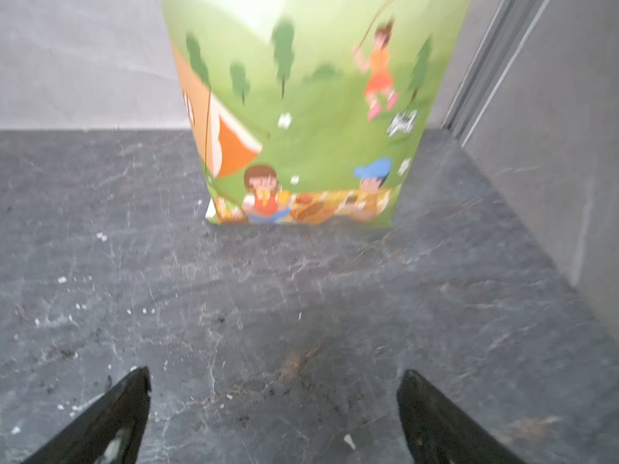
Taking point (298, 356) as the reference, point (90, 67) is farther away by 0.145m.
Taking the bag near (305, 120) as the reference, point (481, 285) is farther away by 0.080m.
Taking point (474, 433) as the reference, point (245, 286) is farther away by 0.162m.
